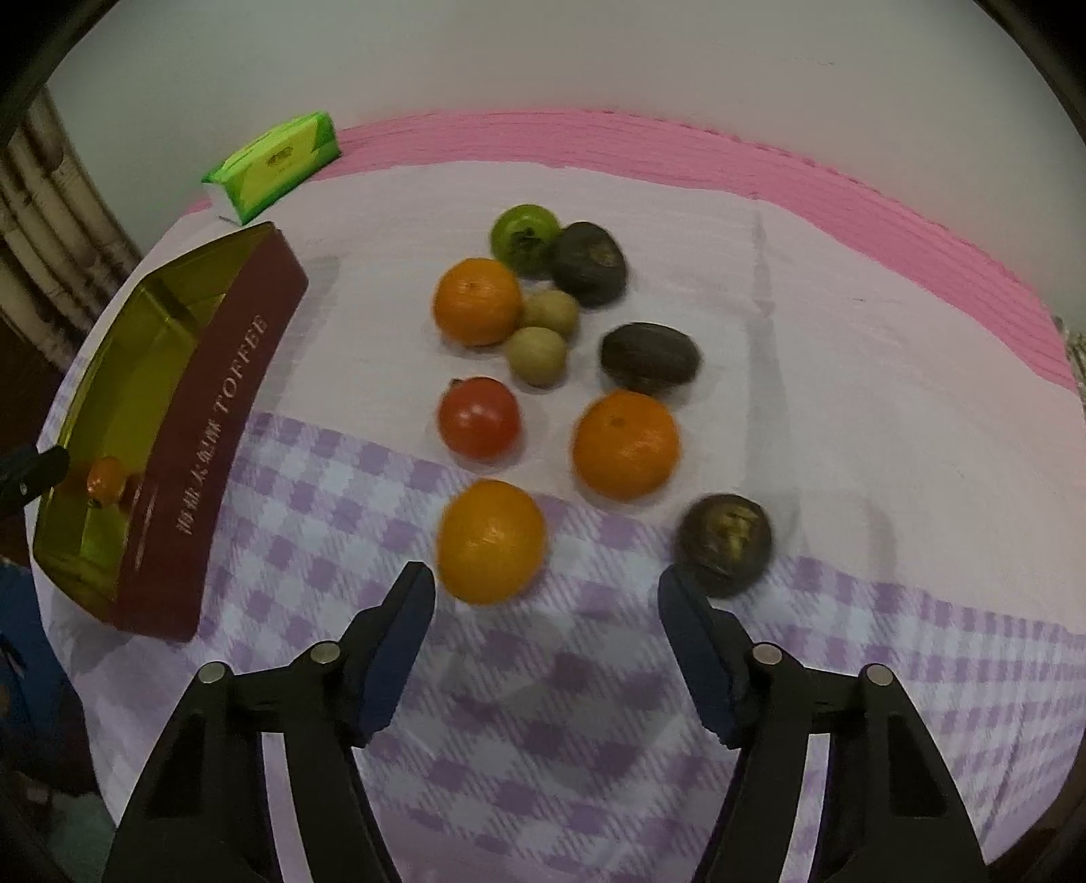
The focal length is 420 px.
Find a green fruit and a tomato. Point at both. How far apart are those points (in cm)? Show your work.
Green fruit: pixel (526, 231), depth ≈ 18.0 cm
Tomato: pixel (476, 412), depth ≈ 14.4 cm
Difference across the image ≈ 9.5 cm
Depth difference = 18.0 - 14.4 = 3.6 cm
Total distance = sqrt(difference across the image^2 + depth difference^2) = sqrt(9.5^2 + 3.6^2) = 10.2 cm
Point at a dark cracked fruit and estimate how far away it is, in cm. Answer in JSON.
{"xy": [590, 271], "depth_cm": 17.6}
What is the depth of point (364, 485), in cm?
16.0
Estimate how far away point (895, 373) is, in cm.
17.1
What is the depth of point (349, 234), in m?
0.242
